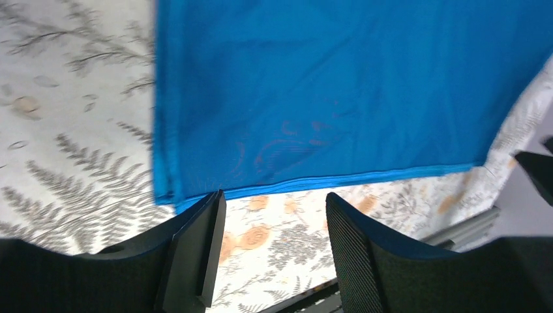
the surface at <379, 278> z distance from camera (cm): 7
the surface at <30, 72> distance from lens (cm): 13
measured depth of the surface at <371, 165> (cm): 30
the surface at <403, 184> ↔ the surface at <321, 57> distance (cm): 22
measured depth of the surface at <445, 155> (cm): 38
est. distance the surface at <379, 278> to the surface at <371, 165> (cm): 24
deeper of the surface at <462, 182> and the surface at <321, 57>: surface at <462, 182>
